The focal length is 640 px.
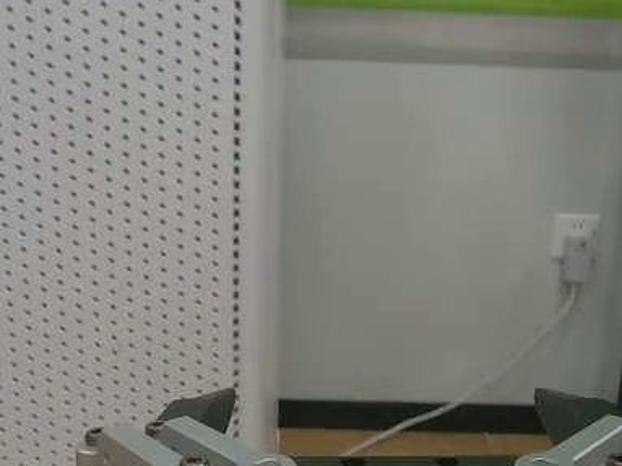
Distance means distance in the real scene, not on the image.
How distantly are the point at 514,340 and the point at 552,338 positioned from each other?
0.243 ft

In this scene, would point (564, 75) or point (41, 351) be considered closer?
point (41, 351)

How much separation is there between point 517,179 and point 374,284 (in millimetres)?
321

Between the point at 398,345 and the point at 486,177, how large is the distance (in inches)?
13.76

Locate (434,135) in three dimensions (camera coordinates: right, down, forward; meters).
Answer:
(0.219, -0.173, 1.128)

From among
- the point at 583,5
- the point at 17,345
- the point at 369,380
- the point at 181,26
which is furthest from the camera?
the point at 369,380

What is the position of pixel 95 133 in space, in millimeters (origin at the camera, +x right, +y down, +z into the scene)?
(-203, -93, 621)

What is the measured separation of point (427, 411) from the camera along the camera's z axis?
1.203m

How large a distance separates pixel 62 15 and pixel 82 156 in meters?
0.128

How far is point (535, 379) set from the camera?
1.191 meters

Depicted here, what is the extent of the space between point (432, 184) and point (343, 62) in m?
0.264

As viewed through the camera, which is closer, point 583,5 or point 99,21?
point 99,21

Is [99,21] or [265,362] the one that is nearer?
[99,21]

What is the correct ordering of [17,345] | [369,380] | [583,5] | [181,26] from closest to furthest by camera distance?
[181,26] → [17,345] → [583,5] → [369,380]

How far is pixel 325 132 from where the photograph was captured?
113.6cm

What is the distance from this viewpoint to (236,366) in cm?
66.3

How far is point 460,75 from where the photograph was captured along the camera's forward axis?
1.108m

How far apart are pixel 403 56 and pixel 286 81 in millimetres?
208

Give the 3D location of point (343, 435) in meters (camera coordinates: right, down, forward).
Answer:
(0.061, 0.380, 1.187)

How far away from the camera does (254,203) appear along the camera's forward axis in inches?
25.20

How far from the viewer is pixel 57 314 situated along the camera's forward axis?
2.138 ft

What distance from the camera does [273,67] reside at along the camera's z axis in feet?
2.122

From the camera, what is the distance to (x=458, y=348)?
118.9cm
